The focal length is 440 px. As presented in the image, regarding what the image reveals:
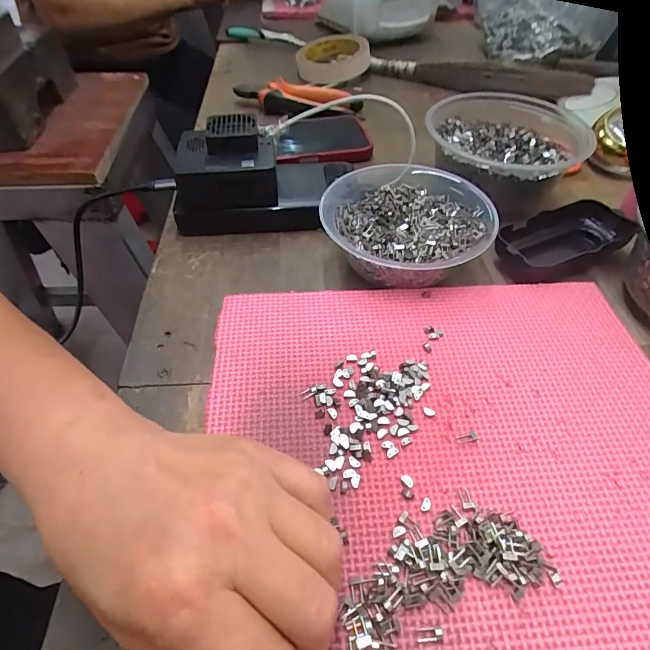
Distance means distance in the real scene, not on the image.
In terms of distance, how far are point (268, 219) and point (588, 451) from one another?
0.920ft

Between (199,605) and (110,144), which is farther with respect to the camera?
(110,144)

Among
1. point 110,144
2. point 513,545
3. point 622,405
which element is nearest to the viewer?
point 513,545

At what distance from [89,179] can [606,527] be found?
576 mm

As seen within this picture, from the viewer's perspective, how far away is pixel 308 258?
36.1cm

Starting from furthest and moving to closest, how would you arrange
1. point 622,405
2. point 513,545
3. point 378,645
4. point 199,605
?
point 622,405 > point 513,545 > point 378,645 > point 199,605

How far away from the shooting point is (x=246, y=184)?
0.350m

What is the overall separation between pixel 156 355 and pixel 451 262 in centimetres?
20.3

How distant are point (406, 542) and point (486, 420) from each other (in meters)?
0.083

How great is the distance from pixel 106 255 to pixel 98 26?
1.882 ft

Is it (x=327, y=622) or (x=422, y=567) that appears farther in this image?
(x=422, y=567)

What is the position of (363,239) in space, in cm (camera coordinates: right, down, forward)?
(2.7, -6.1, 31.4)

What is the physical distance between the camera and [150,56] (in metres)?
1.095

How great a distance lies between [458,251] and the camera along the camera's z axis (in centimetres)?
29.7

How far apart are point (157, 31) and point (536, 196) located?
0.978m

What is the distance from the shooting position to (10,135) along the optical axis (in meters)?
0.521

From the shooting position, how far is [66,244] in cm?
59.1

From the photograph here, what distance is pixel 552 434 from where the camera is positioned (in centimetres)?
24.3

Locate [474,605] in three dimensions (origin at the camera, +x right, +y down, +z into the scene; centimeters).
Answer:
(6.4, 12.0, 18.9)

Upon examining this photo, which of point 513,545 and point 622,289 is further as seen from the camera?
point 622,289

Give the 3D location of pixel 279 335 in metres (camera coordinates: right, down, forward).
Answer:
(-0.029, 0.007, 0.285)

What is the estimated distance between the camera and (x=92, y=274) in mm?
627

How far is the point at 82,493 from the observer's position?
6.20 inches
